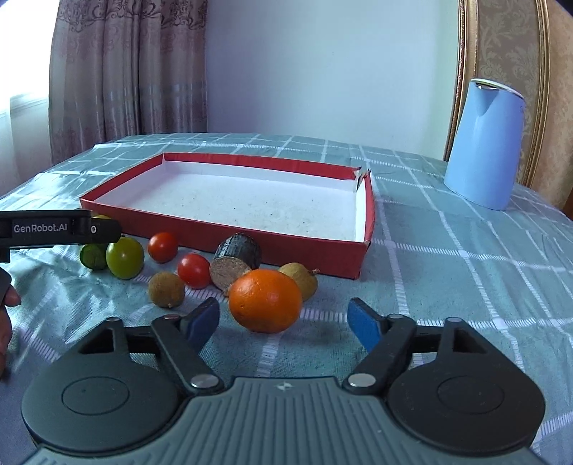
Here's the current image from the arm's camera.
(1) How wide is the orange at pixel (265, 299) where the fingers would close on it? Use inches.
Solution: 1.4 inches
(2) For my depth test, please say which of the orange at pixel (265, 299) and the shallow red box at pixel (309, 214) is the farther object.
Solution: The shallow red box
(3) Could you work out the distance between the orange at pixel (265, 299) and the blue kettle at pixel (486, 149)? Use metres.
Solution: 0.463 metres
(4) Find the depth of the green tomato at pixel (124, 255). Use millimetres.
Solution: 187 millimetres
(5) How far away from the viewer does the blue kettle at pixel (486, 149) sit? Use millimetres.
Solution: 348 millimetres
